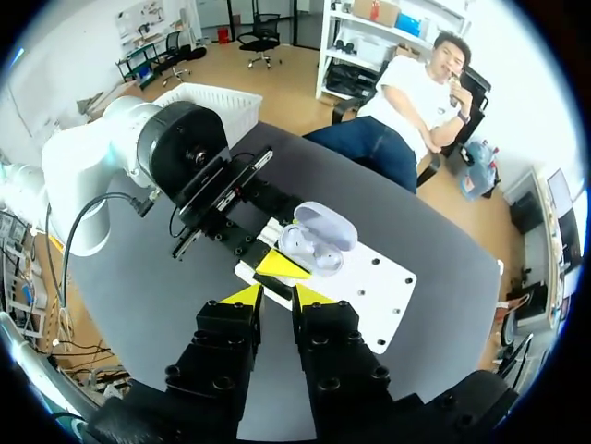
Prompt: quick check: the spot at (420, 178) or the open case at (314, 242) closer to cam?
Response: It's the open case at (314, 242).

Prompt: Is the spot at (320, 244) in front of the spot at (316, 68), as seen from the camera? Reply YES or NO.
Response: YES

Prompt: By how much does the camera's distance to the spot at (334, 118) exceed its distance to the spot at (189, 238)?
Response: Roughly 27.1 inches farther from the camera.

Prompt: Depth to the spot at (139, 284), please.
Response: Roughly 11.4 inches.

